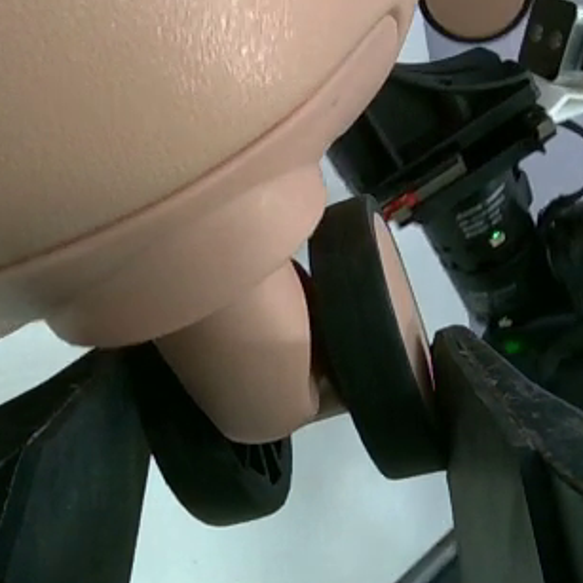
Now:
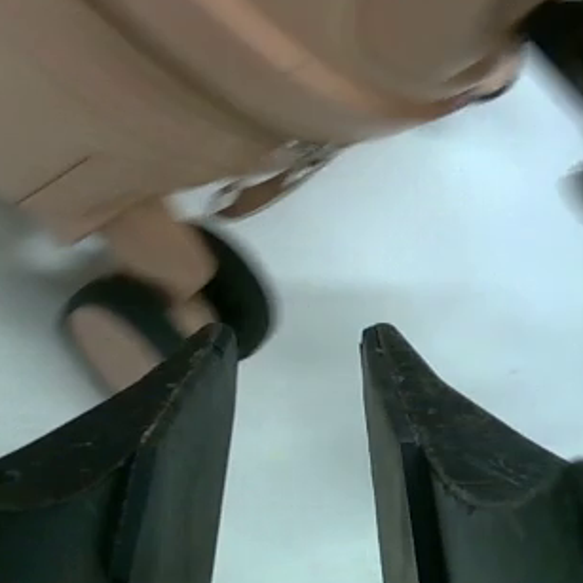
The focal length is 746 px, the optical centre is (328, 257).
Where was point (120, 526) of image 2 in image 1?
on the gripper
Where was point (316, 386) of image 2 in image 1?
hidden
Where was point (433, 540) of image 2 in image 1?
on the gripper
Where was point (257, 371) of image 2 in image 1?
out of view
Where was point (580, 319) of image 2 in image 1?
hidden
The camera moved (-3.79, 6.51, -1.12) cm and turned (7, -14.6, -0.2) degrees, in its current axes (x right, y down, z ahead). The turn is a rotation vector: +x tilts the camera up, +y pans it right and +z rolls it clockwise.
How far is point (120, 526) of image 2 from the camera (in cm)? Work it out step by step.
In image 1: it moves with the camera, so can't triangulate
Estimated depth ≈ 7.6 cm
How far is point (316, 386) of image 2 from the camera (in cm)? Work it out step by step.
In image 1: hidden, so can't triangulate
Estimated depth ≈ 31.0 cm
